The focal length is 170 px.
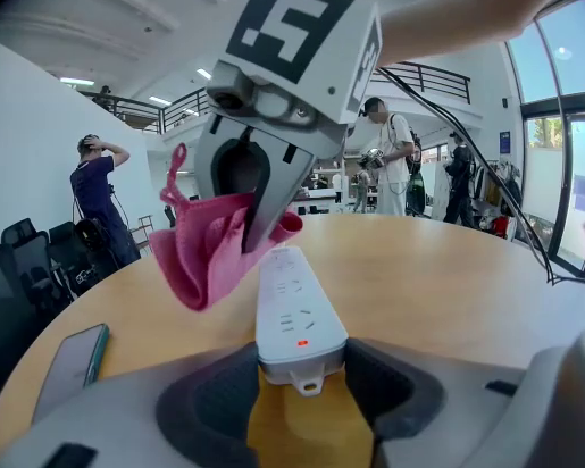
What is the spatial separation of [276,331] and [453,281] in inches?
9.89

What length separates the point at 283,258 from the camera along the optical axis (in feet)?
0.564

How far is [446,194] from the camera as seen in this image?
333.1 cm

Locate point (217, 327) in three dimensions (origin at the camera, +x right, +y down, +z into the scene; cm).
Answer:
(-7.5, 9.0, 14.7)

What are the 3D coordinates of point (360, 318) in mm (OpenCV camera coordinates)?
(65, 79, 143)

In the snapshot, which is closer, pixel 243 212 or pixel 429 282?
pixel 243 212

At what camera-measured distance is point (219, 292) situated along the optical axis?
12.1 cm

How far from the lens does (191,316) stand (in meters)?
0.164

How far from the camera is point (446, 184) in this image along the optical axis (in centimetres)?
330.6

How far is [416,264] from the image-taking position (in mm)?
239

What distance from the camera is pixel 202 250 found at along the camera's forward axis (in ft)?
0.365

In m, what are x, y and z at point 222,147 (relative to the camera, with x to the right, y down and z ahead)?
(-0.055, -0.069, 0.126)

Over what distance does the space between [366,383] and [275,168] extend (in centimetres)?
14.3

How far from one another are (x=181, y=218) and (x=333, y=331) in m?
0.118

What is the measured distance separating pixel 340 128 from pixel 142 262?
1.565 ft

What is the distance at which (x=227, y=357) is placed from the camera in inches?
2.55

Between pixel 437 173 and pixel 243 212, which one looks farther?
pixel 437 173

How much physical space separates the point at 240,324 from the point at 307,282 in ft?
0.275

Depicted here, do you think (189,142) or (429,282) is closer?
(429,282)

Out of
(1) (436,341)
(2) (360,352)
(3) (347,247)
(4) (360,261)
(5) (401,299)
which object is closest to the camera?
(2) (360,352)

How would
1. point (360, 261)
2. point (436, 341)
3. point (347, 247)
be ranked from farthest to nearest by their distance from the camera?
1. point (347, 247)
2. point (360, 261)
3. point (436, 341)

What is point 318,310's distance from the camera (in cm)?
10.5

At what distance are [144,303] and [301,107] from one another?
284 millimetres
